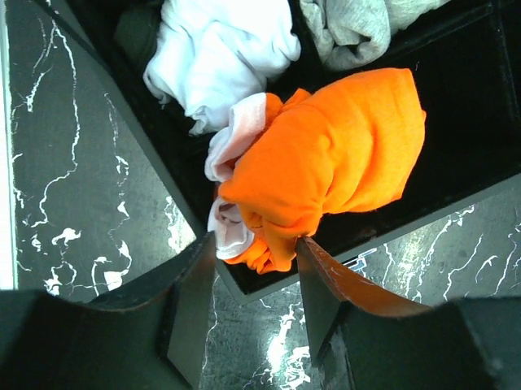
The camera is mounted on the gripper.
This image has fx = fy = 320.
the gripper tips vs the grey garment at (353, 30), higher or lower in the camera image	Lower.
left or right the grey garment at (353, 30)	Right.
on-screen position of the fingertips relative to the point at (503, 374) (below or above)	Above.
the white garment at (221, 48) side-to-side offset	2 cm to the left.
